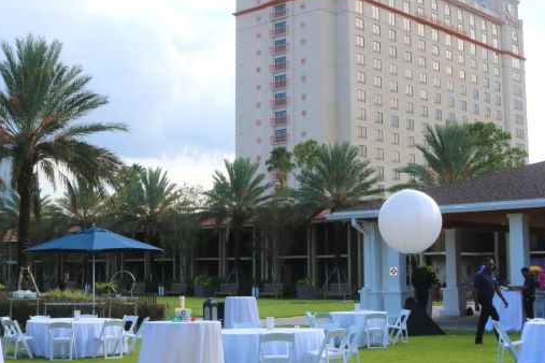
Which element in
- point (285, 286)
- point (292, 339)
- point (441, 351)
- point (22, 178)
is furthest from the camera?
point (285, 286)

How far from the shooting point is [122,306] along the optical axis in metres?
22.6

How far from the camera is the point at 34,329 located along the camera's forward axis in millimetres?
16895

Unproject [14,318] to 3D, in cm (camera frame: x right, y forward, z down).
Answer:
(-630, 2163, 334)

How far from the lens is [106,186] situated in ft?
107

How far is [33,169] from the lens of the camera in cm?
2831

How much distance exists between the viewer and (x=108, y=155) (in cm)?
2931

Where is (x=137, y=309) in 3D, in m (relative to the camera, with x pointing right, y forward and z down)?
(-3.41, 22.27, 3.23)

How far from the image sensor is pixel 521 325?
21037 millimetres

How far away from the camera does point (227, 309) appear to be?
18.7m

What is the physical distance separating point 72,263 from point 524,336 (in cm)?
5211

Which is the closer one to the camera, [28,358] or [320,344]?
[320,344]

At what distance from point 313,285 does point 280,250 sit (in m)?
2.82

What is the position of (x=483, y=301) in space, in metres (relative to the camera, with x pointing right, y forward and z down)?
(4.02, 16.78, 2.28)

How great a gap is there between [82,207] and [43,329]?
3783 centimetres

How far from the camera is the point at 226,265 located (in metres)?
60.3

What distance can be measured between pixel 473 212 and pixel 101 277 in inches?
1868

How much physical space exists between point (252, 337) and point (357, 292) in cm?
3708

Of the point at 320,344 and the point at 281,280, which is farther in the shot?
the point at 281,280

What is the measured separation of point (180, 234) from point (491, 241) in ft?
75.9

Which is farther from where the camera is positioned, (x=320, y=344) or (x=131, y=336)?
(x=131, y=336)

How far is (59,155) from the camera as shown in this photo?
1103 inches

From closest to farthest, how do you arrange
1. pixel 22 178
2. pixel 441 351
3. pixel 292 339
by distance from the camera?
pixel 292 339
pixel 441 351
pixel 22 178
